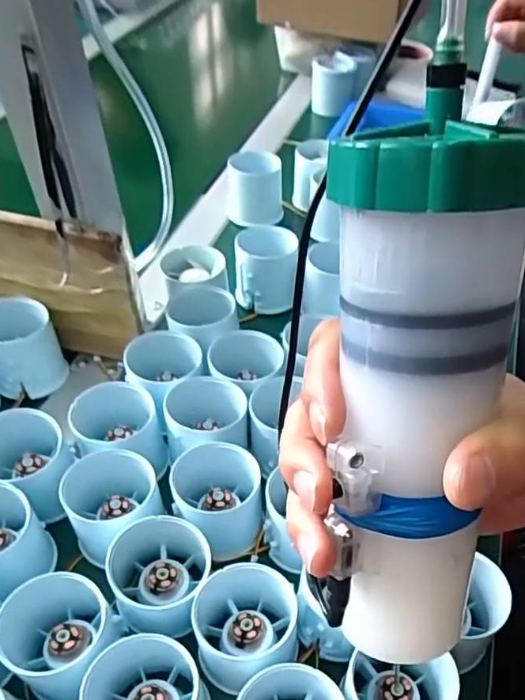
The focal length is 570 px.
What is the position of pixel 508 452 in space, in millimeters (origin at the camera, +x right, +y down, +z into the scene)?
(74, 31, 163)

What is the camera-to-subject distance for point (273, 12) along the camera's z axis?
0.88 metres

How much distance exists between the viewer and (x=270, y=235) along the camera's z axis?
0.53m

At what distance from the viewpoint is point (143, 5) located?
1233 mm

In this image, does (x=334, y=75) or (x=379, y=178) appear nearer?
(x=379, y=178)

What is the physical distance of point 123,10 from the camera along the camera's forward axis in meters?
1.23

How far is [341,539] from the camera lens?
0.608 ft

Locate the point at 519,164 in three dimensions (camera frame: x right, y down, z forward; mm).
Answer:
(63, -42, 146)

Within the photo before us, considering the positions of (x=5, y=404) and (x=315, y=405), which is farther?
(x=5, y=404)

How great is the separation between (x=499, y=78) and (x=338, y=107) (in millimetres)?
263

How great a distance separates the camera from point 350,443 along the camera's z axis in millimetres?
181

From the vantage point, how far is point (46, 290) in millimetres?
449

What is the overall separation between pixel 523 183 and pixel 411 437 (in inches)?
2.87

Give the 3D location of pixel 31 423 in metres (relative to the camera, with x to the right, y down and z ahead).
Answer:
(-0.140, 0.050, 0.365)

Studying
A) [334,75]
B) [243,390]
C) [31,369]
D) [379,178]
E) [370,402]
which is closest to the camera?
[379,178]

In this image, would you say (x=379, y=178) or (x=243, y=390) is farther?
(x=243, y=390)

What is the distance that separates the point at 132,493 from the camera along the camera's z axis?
14.21 inches

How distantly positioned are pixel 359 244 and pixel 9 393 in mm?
357

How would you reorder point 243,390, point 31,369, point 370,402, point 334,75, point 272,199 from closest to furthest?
point 370,402 < point 243,390 < point 31,369 < point 272,199 < point 334,75

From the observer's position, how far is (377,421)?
174 mm

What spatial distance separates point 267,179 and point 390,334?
47.8 centimetres

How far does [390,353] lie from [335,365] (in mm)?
30

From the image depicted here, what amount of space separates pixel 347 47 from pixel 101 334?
2.105 ft
